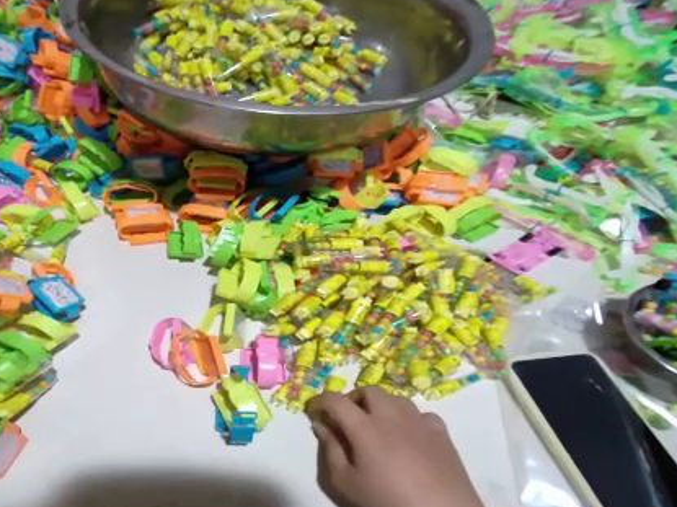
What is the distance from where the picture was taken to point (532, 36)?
0.700m

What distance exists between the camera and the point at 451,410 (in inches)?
16.84

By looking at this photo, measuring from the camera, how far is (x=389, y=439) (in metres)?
0.321

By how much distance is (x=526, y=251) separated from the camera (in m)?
0.574

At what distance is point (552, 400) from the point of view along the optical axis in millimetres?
511

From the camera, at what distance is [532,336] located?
19.05 inches

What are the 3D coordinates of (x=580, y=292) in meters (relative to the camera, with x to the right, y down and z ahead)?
(0.220, 0.055, 0.562)

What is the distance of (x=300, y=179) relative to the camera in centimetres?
56.2

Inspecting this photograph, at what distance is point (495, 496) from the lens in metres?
0.375

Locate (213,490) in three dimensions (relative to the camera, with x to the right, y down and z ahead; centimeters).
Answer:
(-8.6, 22.2, 32.4)

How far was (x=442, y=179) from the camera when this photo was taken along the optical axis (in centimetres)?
58.8

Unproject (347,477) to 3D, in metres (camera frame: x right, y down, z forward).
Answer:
(0.006, 0.190, 0.315)
